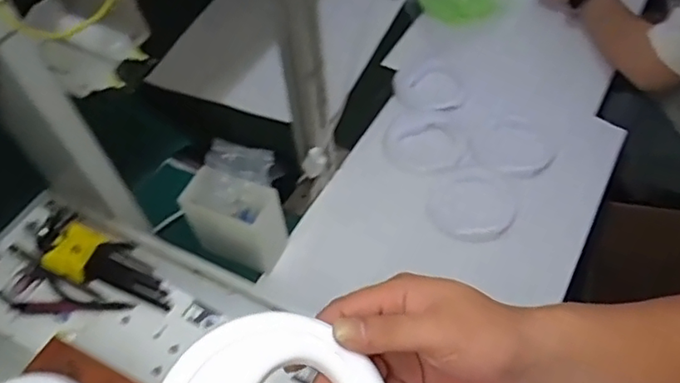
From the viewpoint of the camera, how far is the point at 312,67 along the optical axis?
2.299 feet

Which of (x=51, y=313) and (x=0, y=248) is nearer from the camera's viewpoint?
(x=51, y=313)

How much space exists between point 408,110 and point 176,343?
1.944 ft

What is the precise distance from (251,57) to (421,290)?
809 millimetres

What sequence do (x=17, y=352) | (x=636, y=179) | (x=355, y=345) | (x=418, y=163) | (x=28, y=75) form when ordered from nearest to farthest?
1. (x=355, y=345)
2. (x=28, y=75)
3. (x=17, y=352)
4. (x=418, y=163)
5. (x=636, y=179)

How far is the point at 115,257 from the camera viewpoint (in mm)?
632

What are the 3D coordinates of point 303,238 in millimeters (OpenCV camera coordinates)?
(-52, 69, 831)

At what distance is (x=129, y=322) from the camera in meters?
0.605

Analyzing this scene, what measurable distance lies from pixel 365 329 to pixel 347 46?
79.6 centimetres

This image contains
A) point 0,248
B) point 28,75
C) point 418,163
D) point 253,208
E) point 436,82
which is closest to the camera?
point 28,75

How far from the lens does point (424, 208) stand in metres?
0.848

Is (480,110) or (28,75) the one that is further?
(480,110)

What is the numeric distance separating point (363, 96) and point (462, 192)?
0.860ft

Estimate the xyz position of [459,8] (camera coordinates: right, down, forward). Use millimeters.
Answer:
(247, -378, 1184)

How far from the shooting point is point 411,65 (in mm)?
1049

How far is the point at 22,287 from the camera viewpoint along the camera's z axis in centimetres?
64.0

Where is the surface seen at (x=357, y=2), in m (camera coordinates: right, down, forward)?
(0.033, -0.366, 1.111)

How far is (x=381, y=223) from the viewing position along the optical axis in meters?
0.835

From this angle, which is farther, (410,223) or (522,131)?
(522,131)

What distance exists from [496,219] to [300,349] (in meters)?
0.572

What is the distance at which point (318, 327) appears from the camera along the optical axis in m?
0.333

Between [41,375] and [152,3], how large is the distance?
99.9cm

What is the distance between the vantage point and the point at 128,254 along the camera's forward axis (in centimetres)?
64.1
